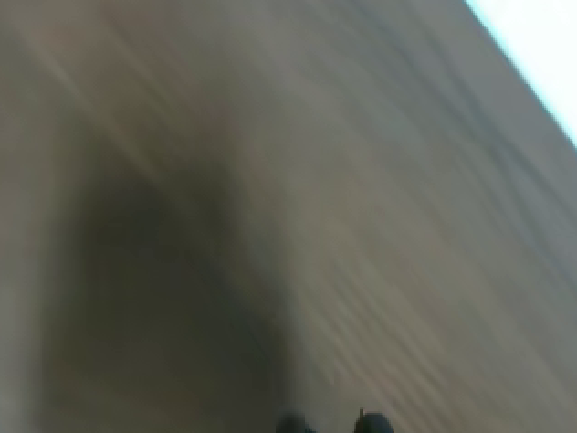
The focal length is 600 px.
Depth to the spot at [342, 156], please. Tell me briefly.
The spot at [342, 156] lies at roughly 38.4 cm from the camera.
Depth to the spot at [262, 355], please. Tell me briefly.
The spot at [262, 355] lies at roughly 30.9 cm from the camera.
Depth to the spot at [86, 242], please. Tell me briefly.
The spot at [86, 242] lies at roughly 28.8 cm from the camera.
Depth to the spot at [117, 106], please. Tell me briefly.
The spot at [117, 106] lies at roughly 32.1 cm from the camera.
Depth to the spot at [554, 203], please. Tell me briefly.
The spot at [554, 203] lies at roughly 48.0 cm from the camera.
